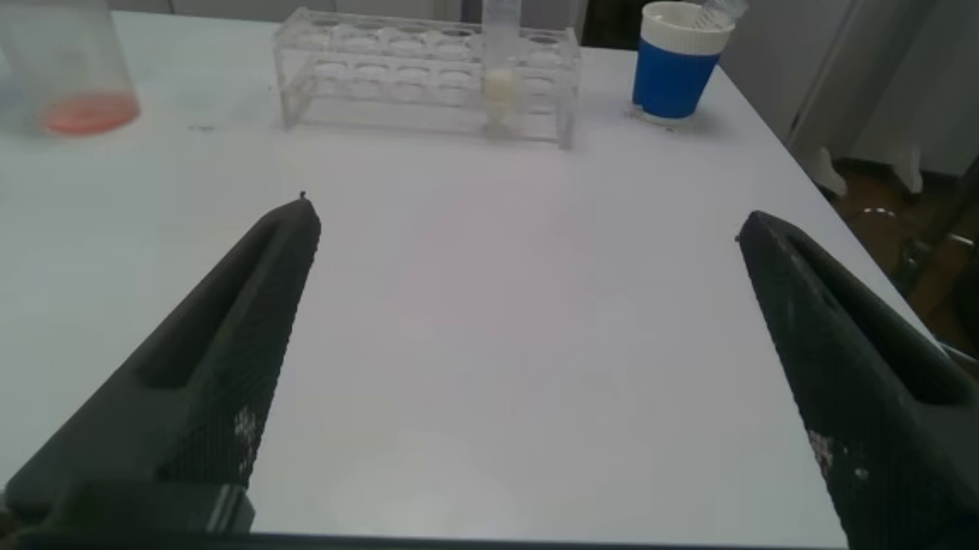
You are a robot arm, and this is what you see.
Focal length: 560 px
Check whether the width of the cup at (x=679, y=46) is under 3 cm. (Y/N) N.
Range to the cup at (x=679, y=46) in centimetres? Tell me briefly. Looks like 45.5 cm.
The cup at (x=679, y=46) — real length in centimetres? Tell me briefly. Estimated 10.4 cm.
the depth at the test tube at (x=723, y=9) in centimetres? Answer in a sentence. The depth is 46.7 cm.
